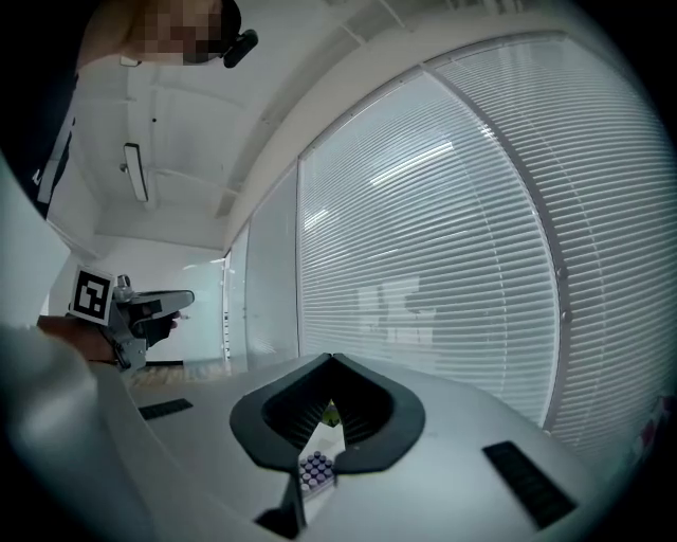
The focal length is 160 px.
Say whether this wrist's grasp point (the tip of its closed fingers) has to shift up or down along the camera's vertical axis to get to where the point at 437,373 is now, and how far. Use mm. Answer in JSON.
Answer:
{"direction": "down", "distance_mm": 246}

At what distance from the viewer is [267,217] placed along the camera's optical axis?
4.453 ft

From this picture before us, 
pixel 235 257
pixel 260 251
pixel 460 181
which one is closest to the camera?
pixel 460 181

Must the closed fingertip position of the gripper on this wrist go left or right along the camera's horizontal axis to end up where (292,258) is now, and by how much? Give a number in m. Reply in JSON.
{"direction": "left", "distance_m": 0.278}

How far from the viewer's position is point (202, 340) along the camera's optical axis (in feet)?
7.182

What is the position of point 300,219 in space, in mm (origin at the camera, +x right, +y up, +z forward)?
(-233, 321, 948)

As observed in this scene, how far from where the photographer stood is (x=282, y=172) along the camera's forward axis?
122.0cm

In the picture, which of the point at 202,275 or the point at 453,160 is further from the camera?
the point at 202,275

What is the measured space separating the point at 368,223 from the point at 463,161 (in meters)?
0.405

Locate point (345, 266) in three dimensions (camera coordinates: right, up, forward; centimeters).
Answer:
(2.8, 2.3, 67.0)

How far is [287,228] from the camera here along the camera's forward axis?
1.060 m

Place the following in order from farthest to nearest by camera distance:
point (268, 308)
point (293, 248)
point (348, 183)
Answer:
1. point (268, 308)
2. point (293, 248)
3. point (348, 183)

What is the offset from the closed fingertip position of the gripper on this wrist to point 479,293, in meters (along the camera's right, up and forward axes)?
(0.381, -0.006, 0.234)

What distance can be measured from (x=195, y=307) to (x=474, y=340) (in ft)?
11.511

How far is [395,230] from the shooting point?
0.532m

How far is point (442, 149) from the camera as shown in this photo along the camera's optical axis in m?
0.419

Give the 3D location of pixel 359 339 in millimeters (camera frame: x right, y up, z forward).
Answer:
(78, -259, 581)

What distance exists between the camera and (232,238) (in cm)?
230.6

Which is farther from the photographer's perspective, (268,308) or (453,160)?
(268,308)

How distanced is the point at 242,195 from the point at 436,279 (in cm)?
287.7

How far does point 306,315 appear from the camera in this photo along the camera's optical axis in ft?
2.669

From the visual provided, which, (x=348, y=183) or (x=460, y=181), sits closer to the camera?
(x=460, y=181)

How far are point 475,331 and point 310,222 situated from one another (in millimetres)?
871

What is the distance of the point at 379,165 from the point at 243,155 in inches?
87.29

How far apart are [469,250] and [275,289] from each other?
108.6 centimetres

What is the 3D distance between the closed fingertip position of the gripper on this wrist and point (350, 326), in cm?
53.7

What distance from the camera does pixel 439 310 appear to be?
0.410 metres
